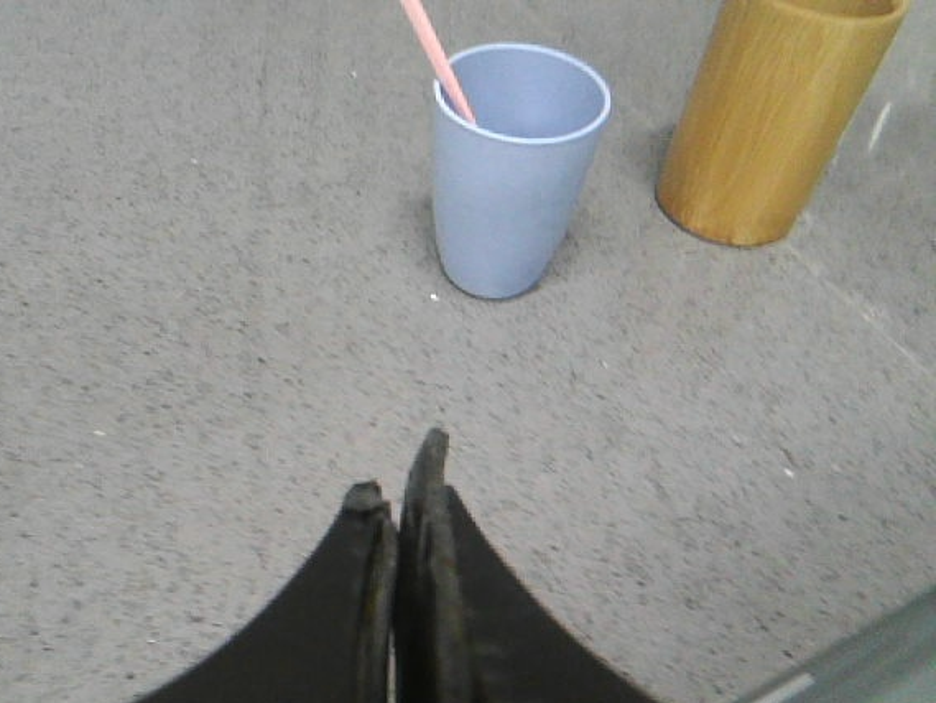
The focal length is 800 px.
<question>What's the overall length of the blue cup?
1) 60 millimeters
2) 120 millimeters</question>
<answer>2</answer>
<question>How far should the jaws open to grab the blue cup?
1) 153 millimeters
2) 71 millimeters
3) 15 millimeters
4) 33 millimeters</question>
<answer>2</answer>
